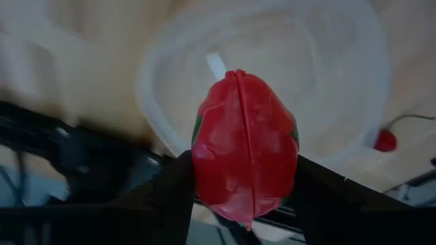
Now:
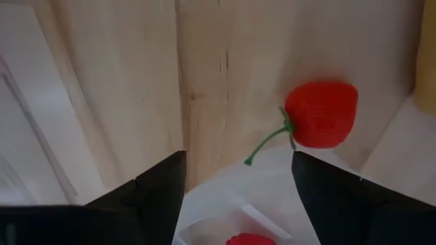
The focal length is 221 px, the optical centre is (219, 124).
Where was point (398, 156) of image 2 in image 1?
[384, 38]
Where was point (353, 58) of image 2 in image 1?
out of view
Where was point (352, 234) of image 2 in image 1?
on the gripper
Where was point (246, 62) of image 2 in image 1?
out of view
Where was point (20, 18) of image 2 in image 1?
out of view
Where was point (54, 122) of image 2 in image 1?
out of view
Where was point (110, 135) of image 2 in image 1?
out of view
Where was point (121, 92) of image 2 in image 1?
out of view
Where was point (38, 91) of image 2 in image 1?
out of view
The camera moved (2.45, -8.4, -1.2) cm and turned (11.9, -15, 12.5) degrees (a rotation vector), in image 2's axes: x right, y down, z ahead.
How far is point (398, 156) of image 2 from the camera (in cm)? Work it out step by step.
Same point in image 1: (384, 38)
Lens distortion: small
Corrected for the turn = (384, 38) rotated by (-11.9, 15, -12.5) degrees = (452, 27)
Disparity in y = 27 - 156 = -129 px
Pixels from centre = 27 - 124 = -97 px
Depth = (focal length · move down - pixels from centre · move ahead) / disparity = (221 · (-8.4) - (-97) · (-1.2)) / (-129) = (-1856.4 - 116.4) / (-129) = -1972.8 / (-129) = 15.3 cm
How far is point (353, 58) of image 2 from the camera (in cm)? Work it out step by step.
Same point in image 1: out of view, so can't triangulate
Depth ≈ 11.9 cm
